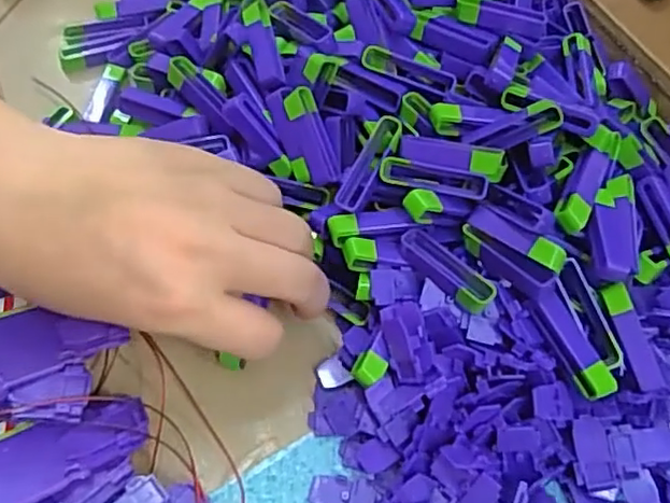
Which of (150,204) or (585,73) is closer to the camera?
(150,204)

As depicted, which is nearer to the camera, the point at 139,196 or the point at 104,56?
the point at 139,196

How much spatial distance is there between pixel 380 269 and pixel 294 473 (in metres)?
0.092

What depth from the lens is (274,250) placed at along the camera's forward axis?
248 millimetres

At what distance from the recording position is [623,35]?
0.337 metres

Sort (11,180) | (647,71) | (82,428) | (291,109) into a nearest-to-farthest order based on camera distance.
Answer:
(11,180) < (82,428) < (291,109) < (647,71)

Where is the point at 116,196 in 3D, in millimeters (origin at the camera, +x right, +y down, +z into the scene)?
(-75, -20, 230)

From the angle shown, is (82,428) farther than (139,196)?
Yes

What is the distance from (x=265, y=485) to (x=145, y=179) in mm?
135

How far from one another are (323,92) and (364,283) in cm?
9.4

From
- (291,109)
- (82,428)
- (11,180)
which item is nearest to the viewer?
(11,180)

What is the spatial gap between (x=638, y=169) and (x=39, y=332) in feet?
0.895

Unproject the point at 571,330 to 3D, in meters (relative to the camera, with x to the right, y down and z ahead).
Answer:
(0.095, 0.031, 0.257)

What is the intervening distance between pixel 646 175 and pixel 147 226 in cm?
22.7

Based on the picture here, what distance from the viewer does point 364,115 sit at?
1.002 feet

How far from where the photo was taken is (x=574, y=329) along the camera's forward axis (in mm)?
257

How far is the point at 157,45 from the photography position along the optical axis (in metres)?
0.343

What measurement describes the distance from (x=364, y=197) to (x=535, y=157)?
78mm

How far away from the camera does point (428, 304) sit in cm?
27.6

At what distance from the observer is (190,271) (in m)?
0.230

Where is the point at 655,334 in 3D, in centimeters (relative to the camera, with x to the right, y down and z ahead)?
(14.3, 3.7, 28.3)

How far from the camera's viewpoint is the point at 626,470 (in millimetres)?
261

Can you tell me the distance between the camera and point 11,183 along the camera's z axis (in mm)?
224
